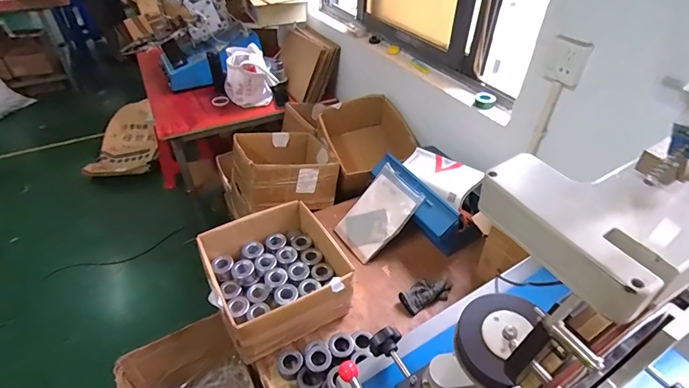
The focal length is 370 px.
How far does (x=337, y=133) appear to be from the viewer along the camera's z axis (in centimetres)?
157.5

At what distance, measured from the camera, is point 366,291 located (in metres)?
1.072

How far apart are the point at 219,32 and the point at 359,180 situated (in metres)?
1.283

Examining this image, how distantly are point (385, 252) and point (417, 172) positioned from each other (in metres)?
0.286

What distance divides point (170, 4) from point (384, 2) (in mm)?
1100

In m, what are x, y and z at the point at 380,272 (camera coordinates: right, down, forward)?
(0.108, 0.238, 1.118)

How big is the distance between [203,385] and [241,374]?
11.1cm

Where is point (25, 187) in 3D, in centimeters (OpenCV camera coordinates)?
(-195.1, -4.2, 226.1)

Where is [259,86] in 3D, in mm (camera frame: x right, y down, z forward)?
(-411, -519, 1793)

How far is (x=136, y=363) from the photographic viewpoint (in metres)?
0.941

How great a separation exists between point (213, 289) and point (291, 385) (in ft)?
0.952

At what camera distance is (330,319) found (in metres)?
0.964

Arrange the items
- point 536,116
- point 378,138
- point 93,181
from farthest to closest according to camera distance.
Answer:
point 93,181
point 378,138
point 536,116

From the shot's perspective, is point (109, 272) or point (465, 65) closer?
point (465, 65)

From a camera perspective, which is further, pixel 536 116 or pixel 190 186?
pixel 190 186

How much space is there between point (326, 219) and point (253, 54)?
100.4 cm

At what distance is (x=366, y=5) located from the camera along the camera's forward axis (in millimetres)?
1646

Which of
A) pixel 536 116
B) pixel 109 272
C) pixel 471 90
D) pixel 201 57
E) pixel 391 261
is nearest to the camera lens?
pixel 536 116

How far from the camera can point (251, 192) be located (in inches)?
47.82

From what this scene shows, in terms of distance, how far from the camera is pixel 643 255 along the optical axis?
0.662 ft

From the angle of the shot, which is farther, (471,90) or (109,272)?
(109,272)

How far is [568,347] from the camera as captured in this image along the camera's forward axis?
0.280m

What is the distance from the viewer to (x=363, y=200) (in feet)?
4.034
